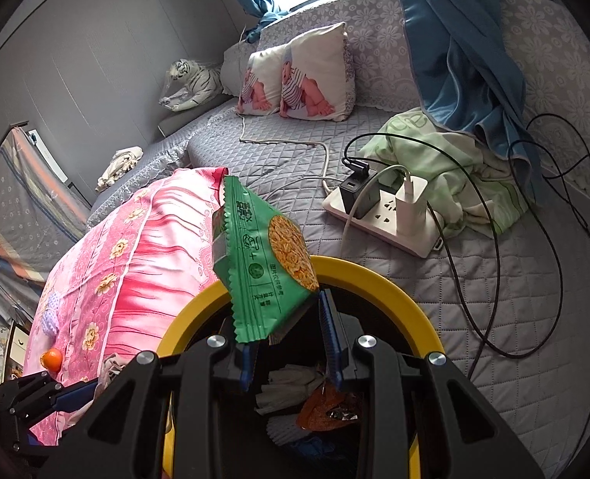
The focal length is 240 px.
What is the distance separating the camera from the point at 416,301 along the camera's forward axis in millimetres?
258

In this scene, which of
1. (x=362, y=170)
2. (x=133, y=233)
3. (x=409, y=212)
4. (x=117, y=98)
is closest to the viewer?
(x=409, y=212)

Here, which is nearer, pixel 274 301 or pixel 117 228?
pixel 274 301

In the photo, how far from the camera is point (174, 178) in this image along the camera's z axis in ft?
1.593

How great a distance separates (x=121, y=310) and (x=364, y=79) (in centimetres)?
93.2

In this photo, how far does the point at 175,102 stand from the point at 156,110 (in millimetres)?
308

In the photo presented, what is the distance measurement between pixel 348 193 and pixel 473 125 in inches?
11.04

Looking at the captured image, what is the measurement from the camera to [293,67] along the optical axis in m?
0.745

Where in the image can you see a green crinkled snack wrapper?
(265, 263)

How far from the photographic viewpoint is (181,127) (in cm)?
175.5

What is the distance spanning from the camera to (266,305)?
0.301 ft

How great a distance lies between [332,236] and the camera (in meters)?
0.376

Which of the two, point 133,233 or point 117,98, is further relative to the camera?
point 117,98

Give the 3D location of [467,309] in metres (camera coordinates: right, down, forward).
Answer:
(0.203, 0.083, 0.218)

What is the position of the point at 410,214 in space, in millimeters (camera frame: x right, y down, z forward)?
(143, -31, 271)

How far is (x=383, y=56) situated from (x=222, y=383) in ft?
2.870

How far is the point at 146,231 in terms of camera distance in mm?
356

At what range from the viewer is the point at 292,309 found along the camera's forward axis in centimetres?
9.7
